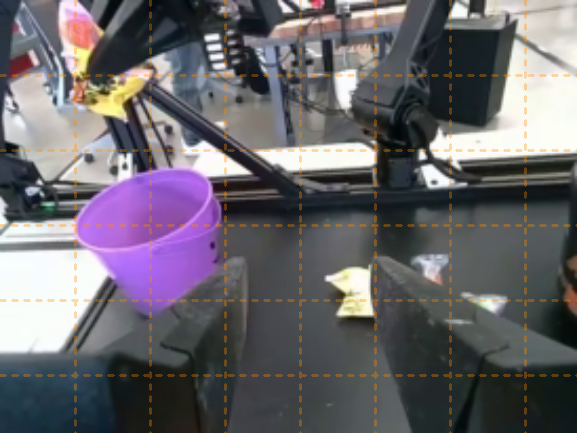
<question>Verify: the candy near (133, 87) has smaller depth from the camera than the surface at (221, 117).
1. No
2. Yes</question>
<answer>2</answer>
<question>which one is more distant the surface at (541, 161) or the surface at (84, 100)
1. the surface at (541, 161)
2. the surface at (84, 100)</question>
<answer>1</answer>
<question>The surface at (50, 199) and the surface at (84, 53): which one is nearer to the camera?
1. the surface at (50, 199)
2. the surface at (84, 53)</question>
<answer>2</answer>
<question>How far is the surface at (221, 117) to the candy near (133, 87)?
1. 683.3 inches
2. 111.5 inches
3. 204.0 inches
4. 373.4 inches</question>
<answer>2</answer>
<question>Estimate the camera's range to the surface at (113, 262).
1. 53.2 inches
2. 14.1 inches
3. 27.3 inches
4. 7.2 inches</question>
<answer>2</answer>
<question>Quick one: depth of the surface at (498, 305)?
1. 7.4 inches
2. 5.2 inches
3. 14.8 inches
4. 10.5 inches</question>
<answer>3</answer>
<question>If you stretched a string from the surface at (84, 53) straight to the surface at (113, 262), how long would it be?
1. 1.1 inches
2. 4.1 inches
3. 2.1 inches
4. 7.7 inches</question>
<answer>4</answer>
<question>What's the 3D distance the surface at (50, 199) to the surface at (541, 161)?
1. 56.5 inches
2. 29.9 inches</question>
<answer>2</answer>
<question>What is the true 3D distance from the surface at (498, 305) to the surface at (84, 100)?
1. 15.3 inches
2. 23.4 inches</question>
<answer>1</answer>
